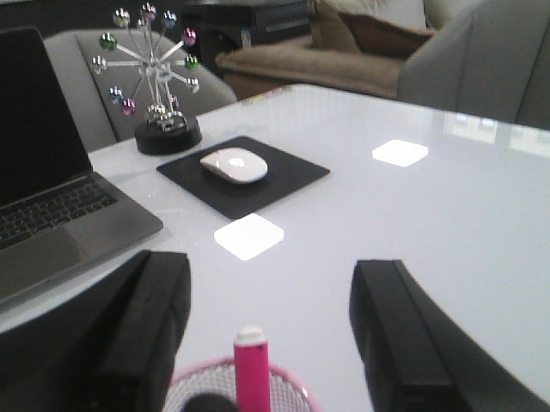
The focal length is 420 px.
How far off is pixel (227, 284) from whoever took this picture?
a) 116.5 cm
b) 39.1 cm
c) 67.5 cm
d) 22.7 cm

b

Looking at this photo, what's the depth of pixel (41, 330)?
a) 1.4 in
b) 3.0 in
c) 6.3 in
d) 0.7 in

b

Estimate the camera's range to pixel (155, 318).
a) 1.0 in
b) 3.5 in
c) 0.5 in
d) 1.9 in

b

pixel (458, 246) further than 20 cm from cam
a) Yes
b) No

a

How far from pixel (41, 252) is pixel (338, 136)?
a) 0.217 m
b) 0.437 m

b

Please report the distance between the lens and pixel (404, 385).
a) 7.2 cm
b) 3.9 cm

a

